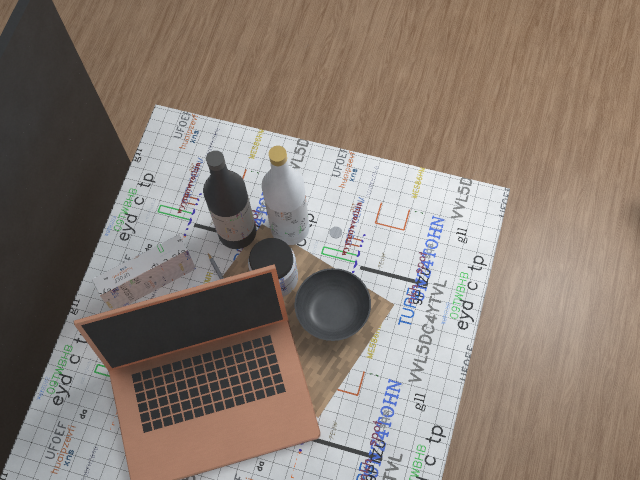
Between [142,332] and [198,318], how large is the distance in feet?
0.324

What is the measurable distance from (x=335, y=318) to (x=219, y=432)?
11.69 inches

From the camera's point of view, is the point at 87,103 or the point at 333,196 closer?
the point at 333,196

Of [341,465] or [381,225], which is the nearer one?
[341,465]

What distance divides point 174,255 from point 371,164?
1.454 feet

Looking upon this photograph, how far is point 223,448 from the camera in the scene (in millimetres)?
1612

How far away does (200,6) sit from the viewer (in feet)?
9.110

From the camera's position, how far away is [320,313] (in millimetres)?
1712

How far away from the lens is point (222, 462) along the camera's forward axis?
1602 mm

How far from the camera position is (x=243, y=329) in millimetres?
1682

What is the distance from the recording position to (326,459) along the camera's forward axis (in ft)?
5.280

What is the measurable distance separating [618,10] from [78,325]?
1946 millimetres

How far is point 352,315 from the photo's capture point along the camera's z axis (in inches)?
67.24

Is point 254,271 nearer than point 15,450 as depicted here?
Yes

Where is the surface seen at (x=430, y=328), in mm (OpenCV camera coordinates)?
(205, 164, 1696)

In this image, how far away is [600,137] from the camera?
254.7 cm

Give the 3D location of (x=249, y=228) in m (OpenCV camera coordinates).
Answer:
(-0.133, -0.022, 1.724)
